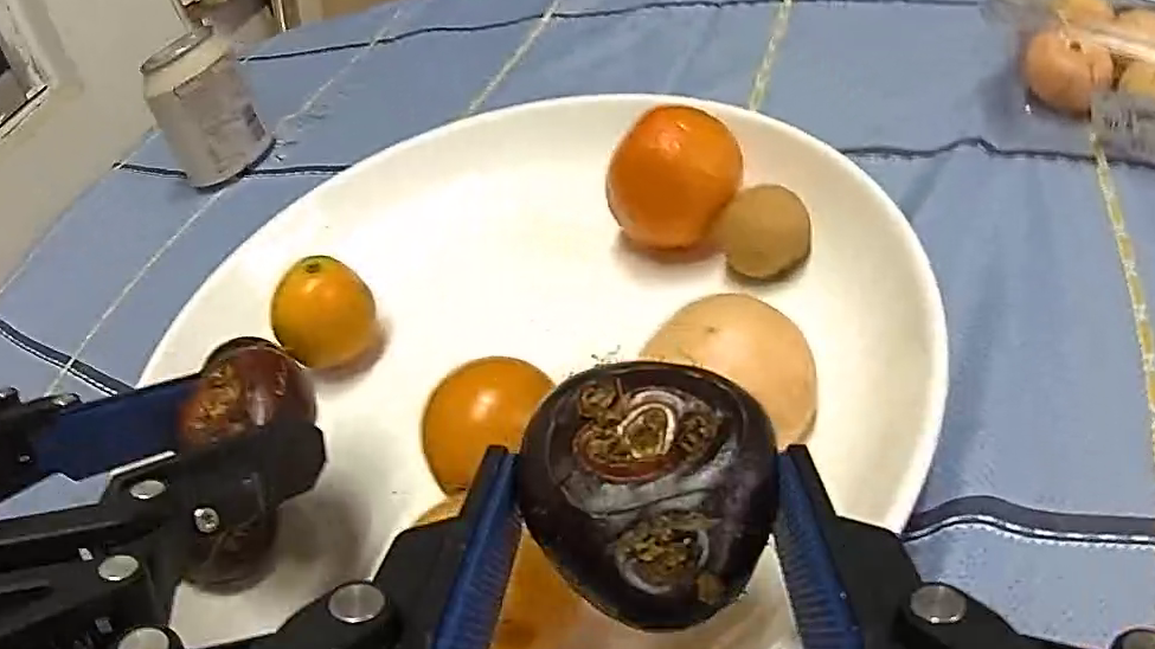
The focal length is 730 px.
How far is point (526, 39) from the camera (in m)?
0.440
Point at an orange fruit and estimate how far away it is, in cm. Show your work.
Pixel: (671, 182)
Edge pixels: (630, 238), (712, 117)
Apparent size = sqrt((712 - 630)**2 + (238 - 117)**2) = 146 px
Actual size ~ 4.8 cm
Depth = focal length * actual size / apparent size = 730 * 4.8 / 146 = 24.0 cm
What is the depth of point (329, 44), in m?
0.537
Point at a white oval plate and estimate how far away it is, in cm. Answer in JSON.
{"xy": [480, 230], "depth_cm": 28.3}
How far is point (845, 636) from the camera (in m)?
0.073
